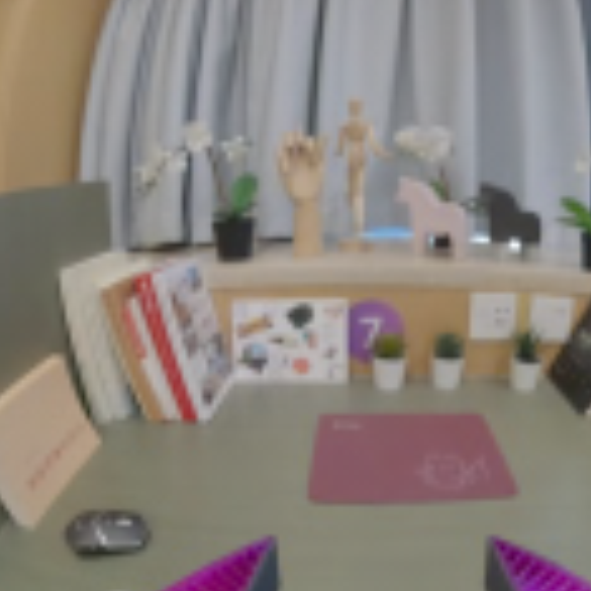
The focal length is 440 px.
**Question:** whether pixel <517, 421> is farther from the viewer than pixel <214, 53>
**Answer:** Nope

**Question:** Of the two, pixel <351, 280> and pixel <73, 108>, which one is farther back? Use a full sentence.
**Answer:** Of the two, pixel <351, 280> and pixel <73, 108>, the farther is pixel <73, 108>.

**Question:** Pixel <548, 138> or pixel <108, 346>, which one's closer? Use a full sentence.
**Answer:** Of pixel <108, 346> and pixel <548, 138>, the lower depth value goes to pixel <108, 346>.

**Question:** Distance between pixel <214, 53> and pixel <517, 421> please
I need it in mm. Use a full sentence.
**Answer:** Between pixel <214, 53> and pixel <517, 421>, the distance is 1089 millimetres.

**Question:** Tell me how far into the scene pixel <255, 436> sits, measured from the camera. I need it in mm. Use a full sentence.
**Answer:** The depth of pixel <255, 436> is 638 millimetres.

**Question:** Calculate the distance from pixel <351, 280> to pixel <548, 138>. I need it in mm. Use a full sentence.
**Answer:** Going straight from pixel <351, 280> to pixel <548, 138> covers 727 millimetres.

